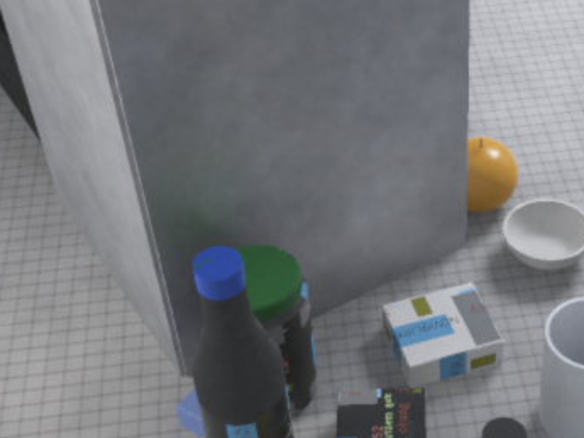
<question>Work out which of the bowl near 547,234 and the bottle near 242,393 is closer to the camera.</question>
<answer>The bottle</answer>
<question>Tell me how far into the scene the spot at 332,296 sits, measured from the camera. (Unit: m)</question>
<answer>Approximately 1.004 m</answer>
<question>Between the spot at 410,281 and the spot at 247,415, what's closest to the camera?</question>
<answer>The spot at 247,415</answer>
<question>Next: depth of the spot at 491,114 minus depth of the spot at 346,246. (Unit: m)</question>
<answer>Approximately 0.222 m</answer>
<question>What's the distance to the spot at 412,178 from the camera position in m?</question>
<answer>Approximately 0.968 m</answer>
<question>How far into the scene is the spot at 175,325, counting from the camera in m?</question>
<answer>Approximately 0.931 m</answer>
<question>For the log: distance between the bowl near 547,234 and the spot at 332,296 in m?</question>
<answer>Approximately 0.209 m</answer>
